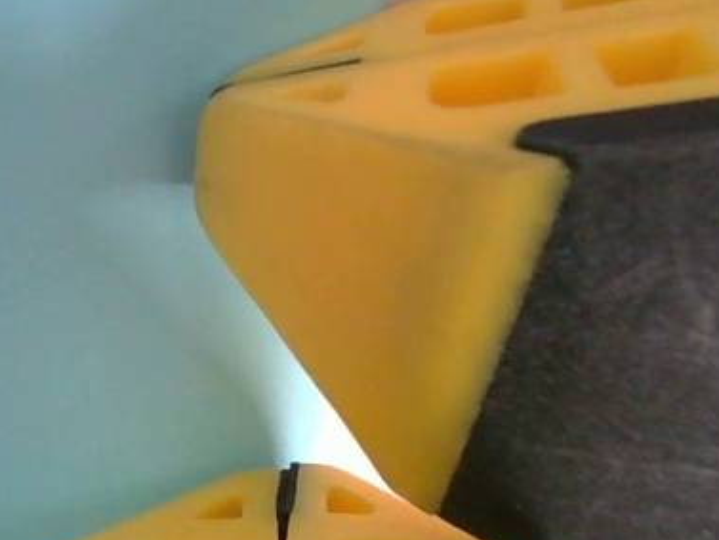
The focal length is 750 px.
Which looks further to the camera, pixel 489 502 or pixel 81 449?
pixel 81 449

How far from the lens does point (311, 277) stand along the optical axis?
2.61 inches

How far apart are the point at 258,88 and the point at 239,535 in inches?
1.71

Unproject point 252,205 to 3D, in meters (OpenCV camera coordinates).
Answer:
(-0.010, -0.006, 0.071)

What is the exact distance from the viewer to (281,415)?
10.8 centimetres

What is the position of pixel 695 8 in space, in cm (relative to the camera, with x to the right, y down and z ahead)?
(2.7, -2.1, 6.3)

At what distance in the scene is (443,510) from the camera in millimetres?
67

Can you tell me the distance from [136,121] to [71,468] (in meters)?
0.043

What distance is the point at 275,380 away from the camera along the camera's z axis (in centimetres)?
10.5

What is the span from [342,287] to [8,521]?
0.175 feet

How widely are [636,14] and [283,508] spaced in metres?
0.058

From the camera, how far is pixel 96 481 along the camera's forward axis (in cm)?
9.1

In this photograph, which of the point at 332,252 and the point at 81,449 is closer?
the point at 332,252

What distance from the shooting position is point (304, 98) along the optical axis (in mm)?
69

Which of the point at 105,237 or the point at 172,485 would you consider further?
the point at 172,485

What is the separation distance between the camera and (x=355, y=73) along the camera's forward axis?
7.0cm

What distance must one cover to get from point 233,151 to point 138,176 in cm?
1.3

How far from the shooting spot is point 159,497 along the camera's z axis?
10.0 centimetres

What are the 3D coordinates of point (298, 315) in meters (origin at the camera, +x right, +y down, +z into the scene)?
(-0.006, 0.004, 0.070)

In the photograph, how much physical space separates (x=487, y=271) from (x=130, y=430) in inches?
2.26

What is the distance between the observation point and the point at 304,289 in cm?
6.8
